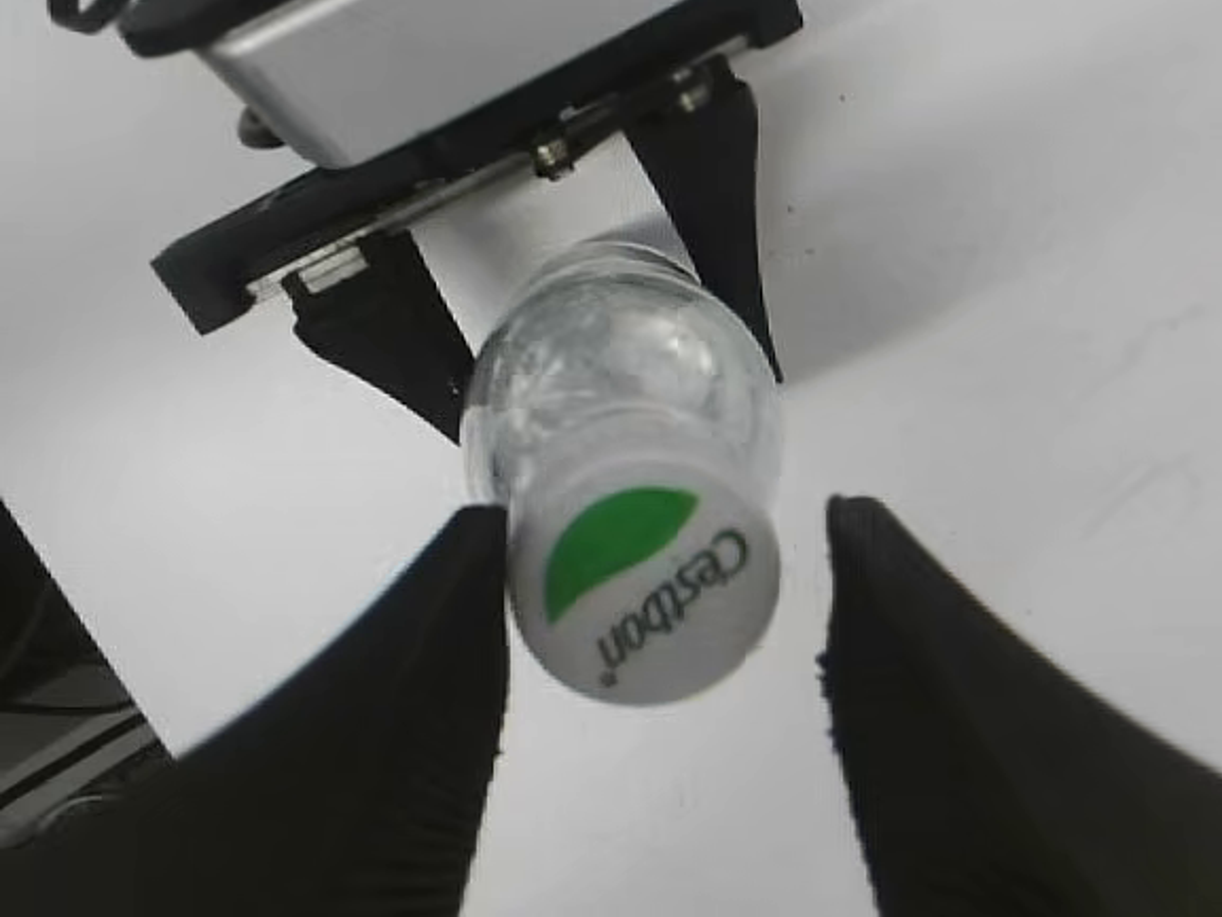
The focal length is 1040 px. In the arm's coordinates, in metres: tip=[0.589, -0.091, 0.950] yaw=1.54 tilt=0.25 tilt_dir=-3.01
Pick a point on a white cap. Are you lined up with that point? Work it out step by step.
White cap: pixel (640, 591)
Where the gripper would land: (672, 587)
Error right in the image ~ -0.004 m
Error up in the image ~ 0.002 m
Image right, in the arm's axes = (cos(yaw), sin(yaw)) = (cos(1.54), sin(1.54)) = (0.031, 1.000)
Image up, in the arm's axes = (-sin(yaw), cos(yaw)) = (-1.000, 0.031)
Move = error right * image right + error up * image up = -0.004 * (0.031, 1.000) + 0.002 * (-1.000, 0.031) = (-0.002, -0.004) m
New position = tip + move = (0.589, -0.091) + (-0.002, -0.004) = (0.587, -0.095) m
Distance to move = sqrt((-0.002)**2 + (-0.004)**2) = 0.004 m
Lined up (within 0.02 m)? 0.004 < 0.02, so yes
